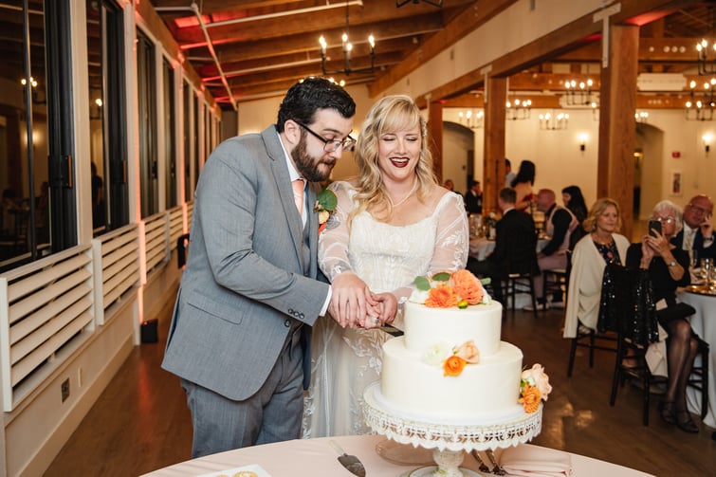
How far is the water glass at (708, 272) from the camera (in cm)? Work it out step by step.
Opposite edges: (709, 258), (708, 286)
True size: about 21.1 cm
Size in pixels = sqrt((709 - 708)^2 + (286 - 258)^2) = 28 px
Focal length: about 700 px
Distance = focal length * true size / size in pixels = 700 * 21.1 / 28 = 527.5 cm
